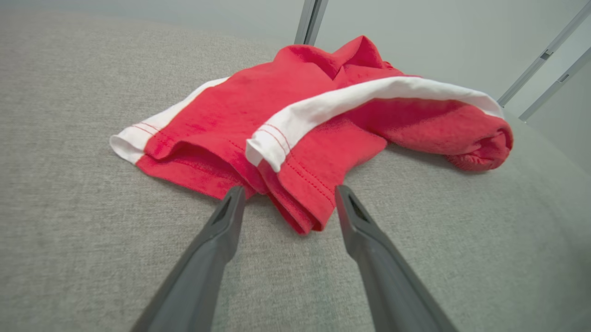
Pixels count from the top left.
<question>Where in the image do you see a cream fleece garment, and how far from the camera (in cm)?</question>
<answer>I can't find the cream fleece garment in this picture.</answer>
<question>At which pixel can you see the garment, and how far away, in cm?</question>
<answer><300, 151>, 12.4 cm</answer>
